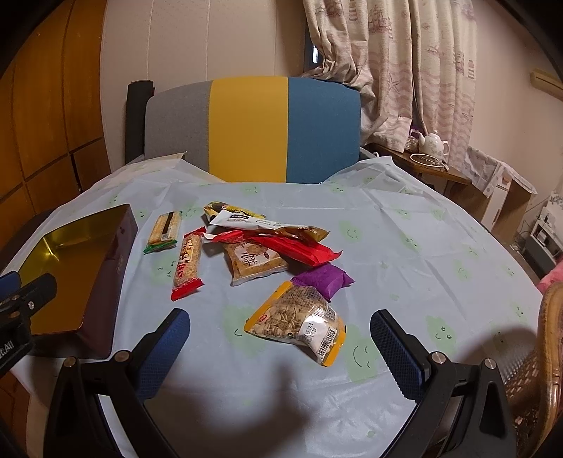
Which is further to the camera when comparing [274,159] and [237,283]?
[274,159]

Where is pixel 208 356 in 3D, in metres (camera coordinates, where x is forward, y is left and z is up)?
(0.187, 0.070, -0.110)

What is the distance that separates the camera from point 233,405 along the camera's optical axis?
0.494 feet

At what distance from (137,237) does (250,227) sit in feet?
0.708

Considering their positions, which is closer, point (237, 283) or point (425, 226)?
point (237, 283)

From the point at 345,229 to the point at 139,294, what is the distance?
1.151 feet

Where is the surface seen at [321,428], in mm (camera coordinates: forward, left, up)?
(135, -37, -158)

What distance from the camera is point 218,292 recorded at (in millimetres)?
255

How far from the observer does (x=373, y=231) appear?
38.2 centimetres

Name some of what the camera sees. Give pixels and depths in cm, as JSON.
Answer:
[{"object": "light blue tablecloth", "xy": [405, 247], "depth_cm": 35.0}, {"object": "seed bag", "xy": [299, 319], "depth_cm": 19.9}, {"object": "purple packet", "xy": [324, 278], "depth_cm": 25.0}, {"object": "brown biscuit pack", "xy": [255, 262], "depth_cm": 27.0}, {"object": "teapot", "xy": [435, 144], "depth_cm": 85.8}, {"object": "long red wrapper", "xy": [292, 248], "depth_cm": 27.1}]

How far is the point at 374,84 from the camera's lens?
87.1 centimetres

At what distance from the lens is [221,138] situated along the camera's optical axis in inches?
36.07

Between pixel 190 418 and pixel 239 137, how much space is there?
3.389ft

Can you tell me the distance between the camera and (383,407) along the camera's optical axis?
5.72 inches

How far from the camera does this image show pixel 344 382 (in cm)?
17.2

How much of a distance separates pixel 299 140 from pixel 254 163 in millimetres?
243

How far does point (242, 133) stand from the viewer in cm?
91.4

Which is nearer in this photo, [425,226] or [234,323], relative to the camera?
[234,323]
